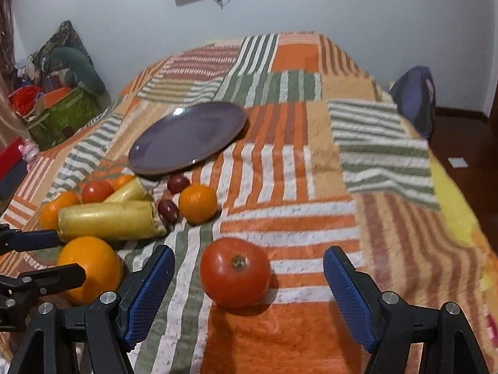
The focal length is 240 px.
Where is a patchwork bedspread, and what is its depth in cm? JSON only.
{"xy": [326, 166], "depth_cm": 24.5}
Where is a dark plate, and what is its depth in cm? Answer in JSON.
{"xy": [189, 135], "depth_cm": 35.8}
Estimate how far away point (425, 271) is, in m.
0.13
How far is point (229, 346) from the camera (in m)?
0.14
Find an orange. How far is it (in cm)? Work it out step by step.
Location: (197, 201)
Edge pixels: (193, 184), (202, 222)
Apparent size = √((202 - 193)² + (222 - 184)²) = 39 px
Real size ≈ 3.7 cm
Depth = focal length × real size / apparent size = 240 × 3.7 / 39 = 22.8 cm
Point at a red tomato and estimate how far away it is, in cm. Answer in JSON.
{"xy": [97, 191], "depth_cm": 24.5}
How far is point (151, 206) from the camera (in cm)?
20.8
